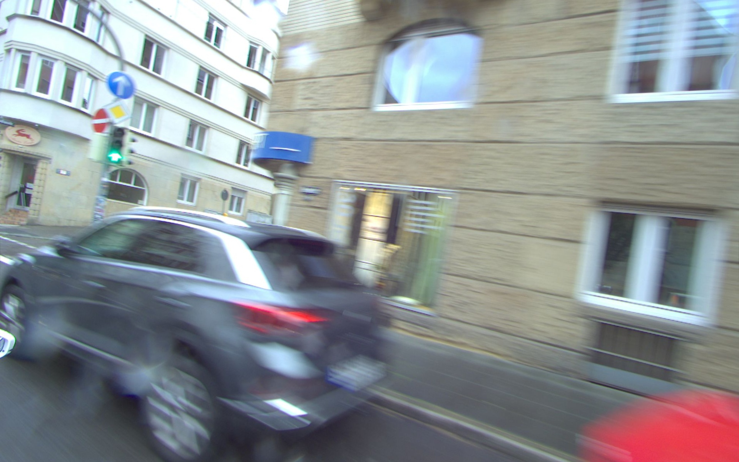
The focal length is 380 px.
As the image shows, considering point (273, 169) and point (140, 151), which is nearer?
point (273, 169)

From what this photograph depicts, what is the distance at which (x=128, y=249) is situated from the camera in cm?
300

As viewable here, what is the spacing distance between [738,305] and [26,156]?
23888 mm

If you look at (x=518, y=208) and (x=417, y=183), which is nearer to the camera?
(x=518, y=208)

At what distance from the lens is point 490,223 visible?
603 cm

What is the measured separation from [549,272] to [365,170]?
3672 mm

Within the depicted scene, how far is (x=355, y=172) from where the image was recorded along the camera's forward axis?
741 centimetres

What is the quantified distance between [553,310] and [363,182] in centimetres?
388

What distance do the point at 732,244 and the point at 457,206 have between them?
3.44m

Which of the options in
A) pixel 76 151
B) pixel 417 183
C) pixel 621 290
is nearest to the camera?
pixel 621 290

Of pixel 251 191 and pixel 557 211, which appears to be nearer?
pixel 557 211

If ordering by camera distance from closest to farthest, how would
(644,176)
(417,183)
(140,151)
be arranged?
(644,176) < (417,183) < (140,151)

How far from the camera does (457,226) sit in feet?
20.6

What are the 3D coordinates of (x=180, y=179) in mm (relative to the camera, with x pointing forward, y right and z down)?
(22740, -11418, -3583)

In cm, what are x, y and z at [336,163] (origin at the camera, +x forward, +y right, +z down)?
(760, -70, -150)

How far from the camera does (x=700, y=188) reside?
15.7ft

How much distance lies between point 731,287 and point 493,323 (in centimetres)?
284

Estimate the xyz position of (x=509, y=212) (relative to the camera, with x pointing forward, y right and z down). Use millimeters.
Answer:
(5885, 2146, -434)

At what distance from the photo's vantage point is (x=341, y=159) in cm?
759

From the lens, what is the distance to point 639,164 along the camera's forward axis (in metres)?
5.12

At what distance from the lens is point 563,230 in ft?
18.0

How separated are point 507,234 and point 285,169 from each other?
4743mm

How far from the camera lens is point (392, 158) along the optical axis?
7.03 meters
